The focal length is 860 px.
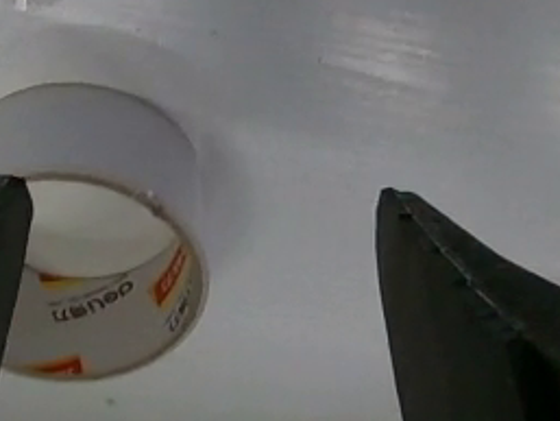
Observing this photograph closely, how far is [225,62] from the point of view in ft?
0.854

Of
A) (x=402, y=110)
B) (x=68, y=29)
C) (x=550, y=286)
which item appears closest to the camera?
(x=550, y=286)

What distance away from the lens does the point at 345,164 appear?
289mm

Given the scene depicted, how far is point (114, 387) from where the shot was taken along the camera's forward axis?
345mm

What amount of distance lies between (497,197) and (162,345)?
12.6 cm

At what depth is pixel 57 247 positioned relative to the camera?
29.8 cm

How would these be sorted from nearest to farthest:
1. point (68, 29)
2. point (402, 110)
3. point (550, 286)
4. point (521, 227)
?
point (550, 286) → point (68, 29) → point (402, 110) → point (521, 227)

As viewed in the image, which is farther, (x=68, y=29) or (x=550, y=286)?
(x=68, y=29)

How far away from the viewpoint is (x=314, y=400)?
0.361 meters

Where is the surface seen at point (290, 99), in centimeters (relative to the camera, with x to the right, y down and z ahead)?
(0.3, -3.5, 27.1)

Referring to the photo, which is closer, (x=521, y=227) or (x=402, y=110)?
(x=402, y=110)

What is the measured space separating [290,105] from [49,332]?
0.360 feet

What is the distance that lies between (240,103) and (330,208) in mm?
53

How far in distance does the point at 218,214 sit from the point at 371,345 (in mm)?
89

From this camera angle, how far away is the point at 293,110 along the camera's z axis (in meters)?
0.273

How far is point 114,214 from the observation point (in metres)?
0.291

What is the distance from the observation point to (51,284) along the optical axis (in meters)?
0.304

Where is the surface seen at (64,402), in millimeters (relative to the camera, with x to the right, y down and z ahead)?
(-87, 76, 349)

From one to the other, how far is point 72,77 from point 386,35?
0.097 meters

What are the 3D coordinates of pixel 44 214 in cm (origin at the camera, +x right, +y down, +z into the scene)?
(-8.0, 0.1, 28.8)

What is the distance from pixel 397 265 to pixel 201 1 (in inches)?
5.57

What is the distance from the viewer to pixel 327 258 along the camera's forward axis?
1.030ft
